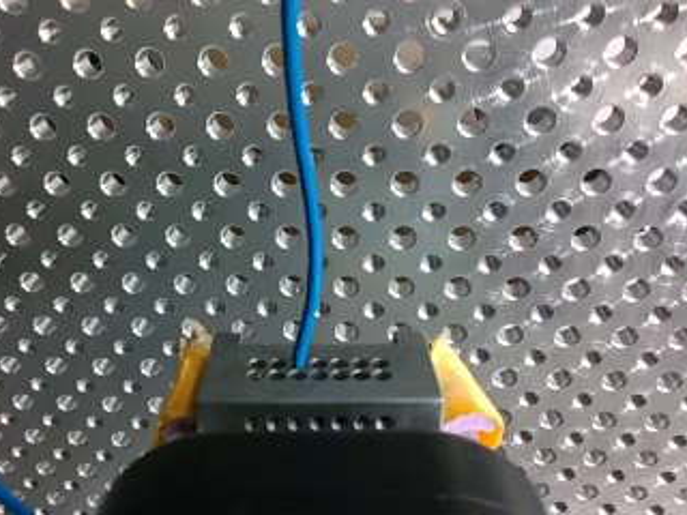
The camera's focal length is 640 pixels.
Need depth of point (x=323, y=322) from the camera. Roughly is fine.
25 cm.

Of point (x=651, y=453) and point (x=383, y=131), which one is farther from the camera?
Point (x=651, y=453).

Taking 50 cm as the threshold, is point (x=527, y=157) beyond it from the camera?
Nope.

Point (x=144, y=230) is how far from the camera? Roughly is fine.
23 cm.

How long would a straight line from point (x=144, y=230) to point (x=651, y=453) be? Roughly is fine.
22 cm.

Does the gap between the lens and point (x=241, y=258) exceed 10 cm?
Yep.

